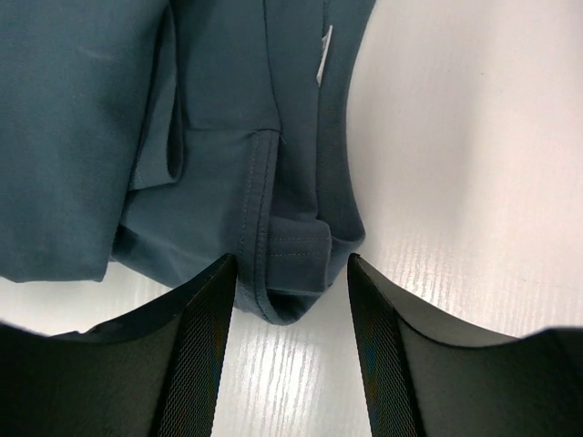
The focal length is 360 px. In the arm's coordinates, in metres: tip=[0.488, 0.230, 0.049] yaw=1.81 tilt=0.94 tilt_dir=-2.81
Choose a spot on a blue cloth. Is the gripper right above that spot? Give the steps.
Blue cloth: pixel (173, 136)
Where the gripper would land: (295, 256)
Error right in the image ≈ -0.056 m
Error up in the image ≈ 0.056 m
Image right, in the arm's axes = (cos(yaw), sin(yaw)) = (cos(1.81), sin(1.81)) = (-0.237, 0.972)
Image up, in the arm's axes = (-sin(yaw), cos(yaw)) = (-0.972, -0.237)
Move = error right * image right + error up * image up = -0.056 * (-0.237, 0.972) + 0.056 * (-0.972, -0.237) = (-0.041, -0.068) m
Goal = tip + move = (0.488, 0.230) + (-0.041, -0.068) = (0.447, 0.162) m
Distance to move = sqrt((-0.041)^2 + (-0.068)^2) = 0.079 m
Lined up (within 0.02 m)? 0.079 >= 0.02, so no
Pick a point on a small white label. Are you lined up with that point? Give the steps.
Small white label: pixel (326, 38)
Where the gripper would land: (295, 256)
Error right in the image ≈ 0.014 m
Error up in the image ≈ 0.106 m
Image right, in the arm's axes = (cos(yaw), sin(yaw)) = (cos(1.81), sin(1.81)) = (-0.237, 0.972)
Image up, in the arm's axes = (-sin(yaw), cos(yaw)) = (-0.972, -0.237)
Move = error right * image right + error up * image up = 0.014 * (-0.237, 0.972) + 0.106 * (-0.972, -0.237) = (-0.106, -0.012) m
Goal = tip + move = (0.488, 0.230) + (-0.106, -0.012) = (0.382, 0.218) m
Distance to move = sqrt((-0.106)^2 + (-0.012)^2) = 0.107 m
Lined up (within 0.02 m)? 0.107 >= 0.02, so no
